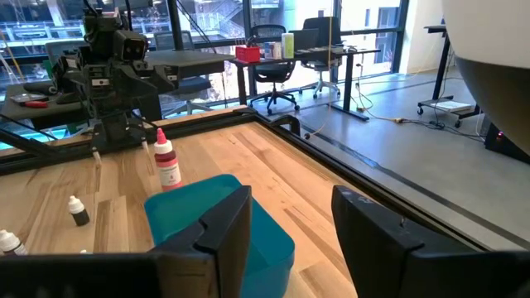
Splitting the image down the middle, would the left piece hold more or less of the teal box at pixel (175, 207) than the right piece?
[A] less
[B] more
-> B
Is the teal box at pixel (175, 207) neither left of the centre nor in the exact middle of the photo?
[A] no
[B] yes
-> A
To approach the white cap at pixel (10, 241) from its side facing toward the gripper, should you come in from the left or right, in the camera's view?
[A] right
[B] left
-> A
